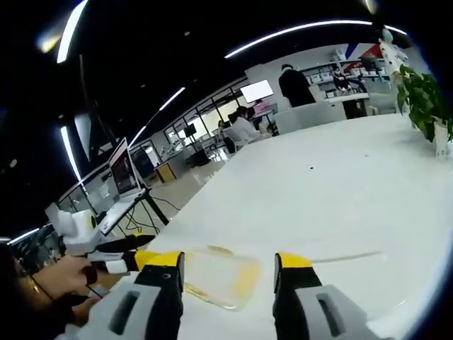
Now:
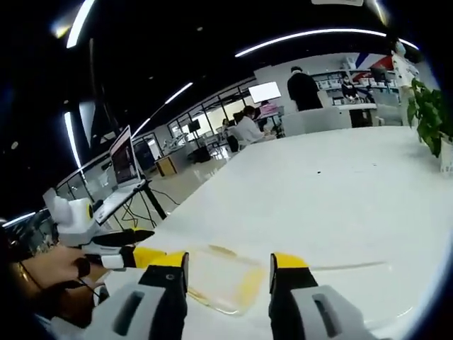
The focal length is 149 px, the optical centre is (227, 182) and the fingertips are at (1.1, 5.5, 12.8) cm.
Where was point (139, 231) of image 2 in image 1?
[140, 237]
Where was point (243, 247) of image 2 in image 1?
[240, 246]
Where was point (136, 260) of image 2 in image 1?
[138, 263]
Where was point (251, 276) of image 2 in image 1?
[247, 273]
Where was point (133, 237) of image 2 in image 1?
[135, 242]
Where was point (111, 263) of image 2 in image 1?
[115, 268]
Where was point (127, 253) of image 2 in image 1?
[129, 258]
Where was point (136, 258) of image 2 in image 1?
[138, 262]
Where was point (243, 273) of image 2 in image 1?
[240, 270]
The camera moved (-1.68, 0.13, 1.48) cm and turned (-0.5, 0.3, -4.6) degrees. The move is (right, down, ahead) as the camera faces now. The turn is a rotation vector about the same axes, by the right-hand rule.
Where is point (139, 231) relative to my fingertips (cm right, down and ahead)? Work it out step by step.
Same point in image 1: (140, 237)
Lens distortion: too large to triangulate
Estimated depth ≈ 24.7 cm
Right of the camera ≈ -17.6 cm
Down from the camera ≈ 9.9 cm
Offset = (right, down, depth) − fingertips = (-17.6, 9.9, 24.7) − (1.1, 5.5, 12.8) = (-18.7, 4.4, 11.9) cm
Would the fingertips close on that exact spot? no
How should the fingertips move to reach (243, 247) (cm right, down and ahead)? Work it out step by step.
Same point in image 1: (240, 246)
Lens distortion: small
Corrected for the turn = (240, 246) rotated by (0.5, -0.3, 4.6) degrees = (234, 245)
Shift in x = 234 − 243 = -9 px, too small to triangulate
Estimated depth ≈ 27.4 cm
Right of the camera ≈ 3.1 cm
Down from the camera ≈ 12.9 cm
Offset = (right, down, depth) − fingertips = (3.1, 12.9, 27.4) − (1.1, 5.5, 12.8) = (2.0, 7.4, 14.6) cm
Would the fingertips close on that exact spot? no
